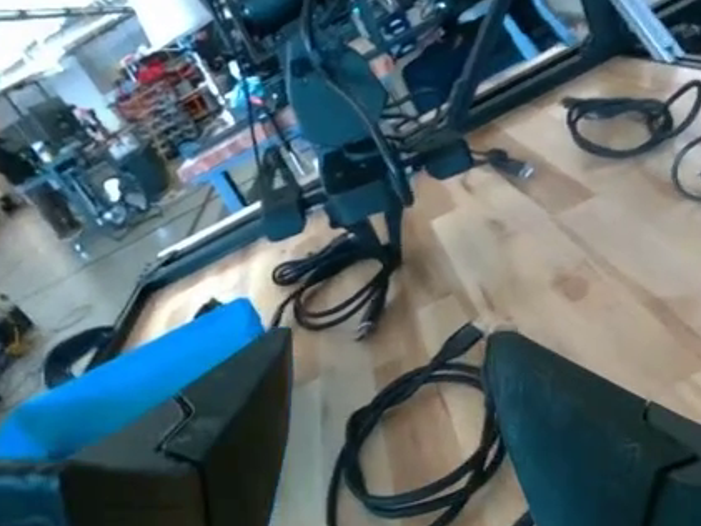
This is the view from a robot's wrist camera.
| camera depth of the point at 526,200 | 500 millimeters |
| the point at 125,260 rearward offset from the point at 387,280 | 3947 millimeters |
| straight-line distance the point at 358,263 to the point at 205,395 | 486 millimeters |
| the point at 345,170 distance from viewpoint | 419 millimeters |
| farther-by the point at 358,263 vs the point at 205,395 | 485 millimeters |
